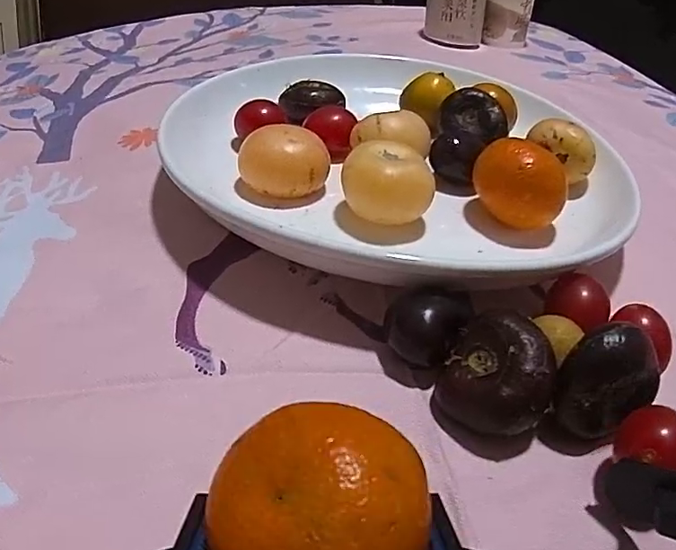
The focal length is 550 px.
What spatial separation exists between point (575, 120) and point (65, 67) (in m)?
0.462

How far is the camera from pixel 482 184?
0.251m

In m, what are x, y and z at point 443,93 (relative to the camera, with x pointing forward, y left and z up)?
(0.326, -0.065, 0.113)

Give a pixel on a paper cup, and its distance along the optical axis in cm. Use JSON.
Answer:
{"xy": [511, 7], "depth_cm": 56.3}

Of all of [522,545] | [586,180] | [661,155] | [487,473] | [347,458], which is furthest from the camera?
[661,155]

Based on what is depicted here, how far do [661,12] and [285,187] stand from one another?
5.562 feet

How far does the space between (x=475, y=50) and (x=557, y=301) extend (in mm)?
457

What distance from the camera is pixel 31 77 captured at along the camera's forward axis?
1.532ft

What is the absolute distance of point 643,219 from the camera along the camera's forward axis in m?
0.306

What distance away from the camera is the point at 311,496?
0.289ft

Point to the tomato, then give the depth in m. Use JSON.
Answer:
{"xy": [656, 435], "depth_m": 0.146}

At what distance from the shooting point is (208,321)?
0.697 ft

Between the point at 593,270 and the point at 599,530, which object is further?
the point at 593,270

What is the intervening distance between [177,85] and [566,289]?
1.140 ft

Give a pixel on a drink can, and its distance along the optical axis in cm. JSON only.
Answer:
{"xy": [452, 5], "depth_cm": 54.5}

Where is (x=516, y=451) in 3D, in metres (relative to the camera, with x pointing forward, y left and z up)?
(0.172, -0.061, -0.057)

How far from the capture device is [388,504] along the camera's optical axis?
0.090 meters

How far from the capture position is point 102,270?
0.766ft

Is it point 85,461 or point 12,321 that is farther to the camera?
point 12,321

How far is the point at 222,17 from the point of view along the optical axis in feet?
2.020
